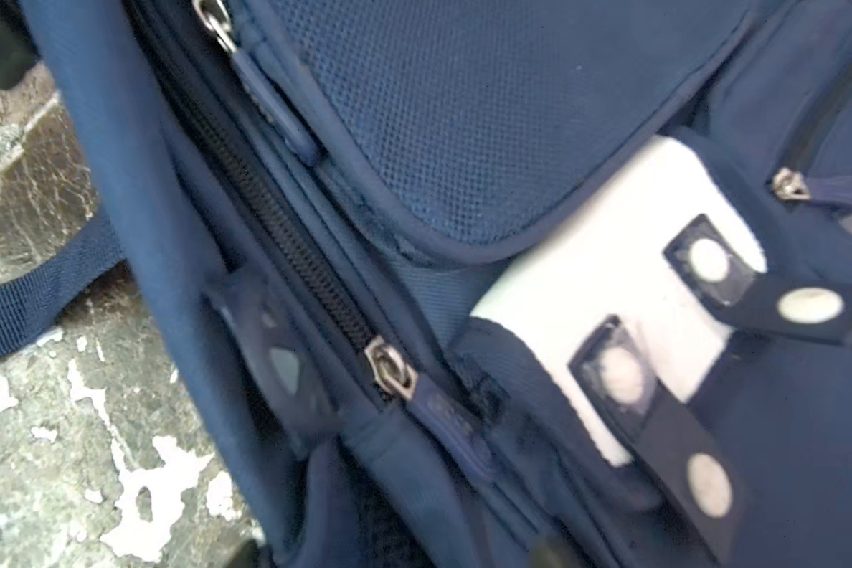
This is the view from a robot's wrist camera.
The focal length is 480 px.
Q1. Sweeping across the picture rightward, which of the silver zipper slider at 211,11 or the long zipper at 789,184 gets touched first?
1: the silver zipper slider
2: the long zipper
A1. 1

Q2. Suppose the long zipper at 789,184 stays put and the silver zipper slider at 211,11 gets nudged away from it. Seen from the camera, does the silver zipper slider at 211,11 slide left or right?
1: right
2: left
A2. 2

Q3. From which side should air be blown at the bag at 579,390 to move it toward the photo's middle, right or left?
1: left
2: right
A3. 2

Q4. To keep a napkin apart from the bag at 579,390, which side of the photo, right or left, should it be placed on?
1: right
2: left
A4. 2

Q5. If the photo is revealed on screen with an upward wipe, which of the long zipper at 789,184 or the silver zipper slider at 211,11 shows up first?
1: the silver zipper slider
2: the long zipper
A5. 2

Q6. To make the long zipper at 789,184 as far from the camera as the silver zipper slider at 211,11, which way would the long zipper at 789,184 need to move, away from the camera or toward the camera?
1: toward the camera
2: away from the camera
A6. 1

